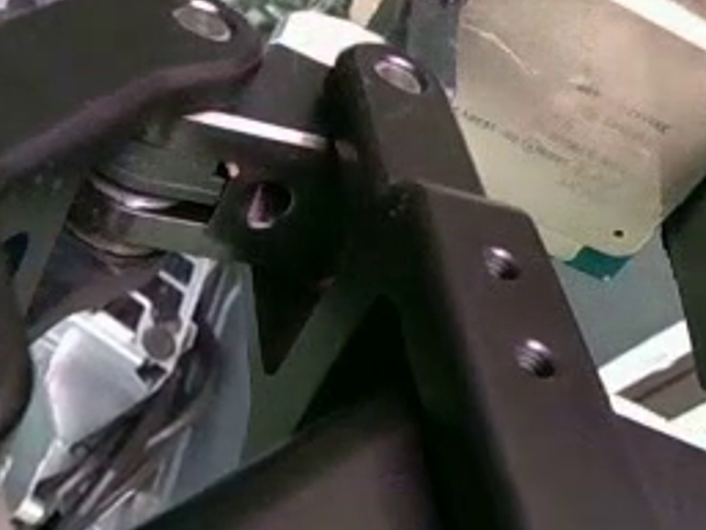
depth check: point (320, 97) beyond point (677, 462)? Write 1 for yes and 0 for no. 1
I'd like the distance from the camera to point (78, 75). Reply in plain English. Looks like 0.094 m.
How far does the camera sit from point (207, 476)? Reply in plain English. It's about 0.327 m away.
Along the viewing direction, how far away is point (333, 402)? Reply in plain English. Somewhere near 0.100 m.
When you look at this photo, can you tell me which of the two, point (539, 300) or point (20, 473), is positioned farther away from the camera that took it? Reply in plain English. The more distant is point (20, 473).
